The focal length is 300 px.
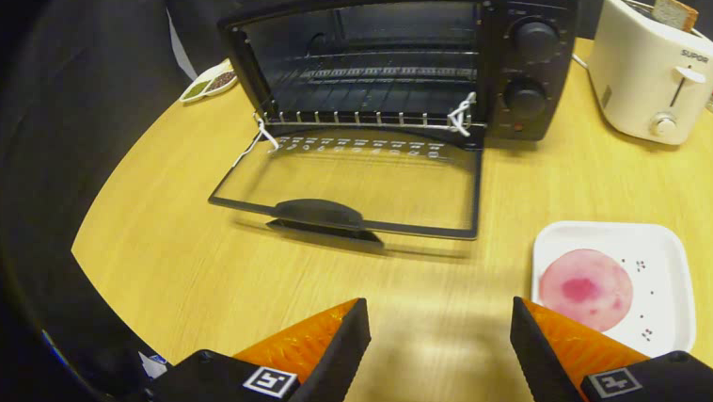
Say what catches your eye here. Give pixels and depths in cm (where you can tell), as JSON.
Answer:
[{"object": "toaster oven", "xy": [402, 62]}, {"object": "white tray", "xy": [670, 279], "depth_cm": 14.4}, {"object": "table", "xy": [166, 260]}, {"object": "food", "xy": [586, 289], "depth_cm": 17.4}]

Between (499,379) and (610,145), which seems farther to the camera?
(610,145)

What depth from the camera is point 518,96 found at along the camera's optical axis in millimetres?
217

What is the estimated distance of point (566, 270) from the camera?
18.9cm

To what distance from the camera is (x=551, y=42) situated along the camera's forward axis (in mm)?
162

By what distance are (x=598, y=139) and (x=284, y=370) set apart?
0.387 meters

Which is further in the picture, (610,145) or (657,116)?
(610,145)

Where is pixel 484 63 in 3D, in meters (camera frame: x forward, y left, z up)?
(0.217, -0.103, 0.136)

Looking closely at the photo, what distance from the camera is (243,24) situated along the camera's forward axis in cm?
23.6

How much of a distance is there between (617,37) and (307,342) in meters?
0.432

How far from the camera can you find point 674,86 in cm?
15.4

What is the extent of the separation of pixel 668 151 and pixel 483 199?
283 mm

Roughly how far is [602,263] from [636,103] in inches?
8.42

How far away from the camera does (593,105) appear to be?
30.7 cm

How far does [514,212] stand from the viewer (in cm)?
23.9

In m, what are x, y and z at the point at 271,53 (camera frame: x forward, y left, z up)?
(0.314, 0.117, 0.194)

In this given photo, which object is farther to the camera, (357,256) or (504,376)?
(357,256)

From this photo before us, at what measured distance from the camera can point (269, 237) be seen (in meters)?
0.288
